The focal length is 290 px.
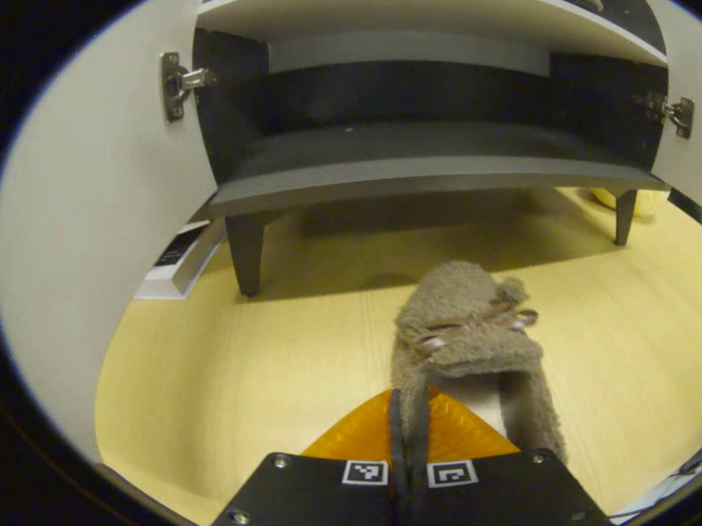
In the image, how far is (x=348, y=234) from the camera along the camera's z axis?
0.360 metres

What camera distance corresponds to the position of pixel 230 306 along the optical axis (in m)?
0.291

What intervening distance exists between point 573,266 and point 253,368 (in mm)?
366

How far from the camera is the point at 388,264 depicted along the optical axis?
1.004ft

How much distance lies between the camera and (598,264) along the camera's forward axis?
24.6 cm

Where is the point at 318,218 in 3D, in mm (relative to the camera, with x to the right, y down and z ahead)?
(-49, -72, 400)

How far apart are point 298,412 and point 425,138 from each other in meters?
0.317

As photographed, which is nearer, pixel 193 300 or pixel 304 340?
pixel 304 340

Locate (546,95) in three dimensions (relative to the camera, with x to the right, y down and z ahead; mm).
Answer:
(329, -344, 319)

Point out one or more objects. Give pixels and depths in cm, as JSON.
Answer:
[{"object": "dark bottom shelf", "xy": [400, 151], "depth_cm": 23.6}, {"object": "fuzzy brown slipper", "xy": [467, 330], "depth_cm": 15.1}, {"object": "flat white box", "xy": [182, 255], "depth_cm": 32.9}]

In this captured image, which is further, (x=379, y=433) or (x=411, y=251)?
(x=411, y=251)

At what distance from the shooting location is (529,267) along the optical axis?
0.874 feet

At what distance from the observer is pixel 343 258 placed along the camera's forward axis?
325 mm

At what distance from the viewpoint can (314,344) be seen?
24.1 cm

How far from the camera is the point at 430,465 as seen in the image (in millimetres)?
63

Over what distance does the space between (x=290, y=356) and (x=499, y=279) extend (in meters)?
0.224

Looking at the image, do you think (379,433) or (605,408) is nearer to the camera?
(379,433)

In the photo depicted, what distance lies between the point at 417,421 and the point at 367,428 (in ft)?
0.073
